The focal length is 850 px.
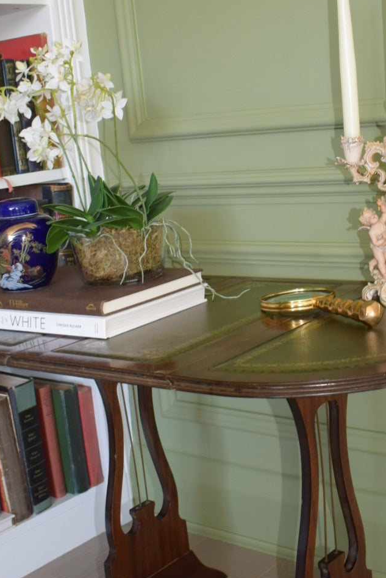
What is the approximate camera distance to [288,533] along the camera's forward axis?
201cm

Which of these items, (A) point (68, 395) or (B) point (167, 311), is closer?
(B) point (167, 311)

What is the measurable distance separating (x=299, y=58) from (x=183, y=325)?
2.12 ft

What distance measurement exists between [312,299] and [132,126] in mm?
815

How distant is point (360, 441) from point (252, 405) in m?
0.28

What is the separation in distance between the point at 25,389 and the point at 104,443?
31cm

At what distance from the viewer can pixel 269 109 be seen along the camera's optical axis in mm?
1811

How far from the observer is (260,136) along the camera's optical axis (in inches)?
72.7

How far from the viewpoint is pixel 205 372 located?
1.21 metres

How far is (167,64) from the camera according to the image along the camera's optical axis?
1.96 metres

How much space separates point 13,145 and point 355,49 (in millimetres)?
827

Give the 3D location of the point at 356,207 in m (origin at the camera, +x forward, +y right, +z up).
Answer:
(1.74, 0.34, 0.17)

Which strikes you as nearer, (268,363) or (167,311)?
(268,363)

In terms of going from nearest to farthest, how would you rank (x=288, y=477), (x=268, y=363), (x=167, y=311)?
(x=268, y=363) < (x=167, y=311) < (x=288, y=477)

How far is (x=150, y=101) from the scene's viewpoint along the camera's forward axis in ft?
6.63

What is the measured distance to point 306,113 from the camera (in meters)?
1.75

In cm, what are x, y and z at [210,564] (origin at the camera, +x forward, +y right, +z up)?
(203, 4, -65)

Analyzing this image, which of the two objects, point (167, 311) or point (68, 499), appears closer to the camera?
point (167, 311)

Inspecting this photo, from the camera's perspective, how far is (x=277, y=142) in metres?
1.82

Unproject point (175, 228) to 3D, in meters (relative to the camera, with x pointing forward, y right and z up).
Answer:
(2.12, -0.04, 0.15)

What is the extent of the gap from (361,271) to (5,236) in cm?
73

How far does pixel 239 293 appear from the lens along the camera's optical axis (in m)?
1.67

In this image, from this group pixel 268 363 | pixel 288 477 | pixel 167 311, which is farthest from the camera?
pixel 288 477
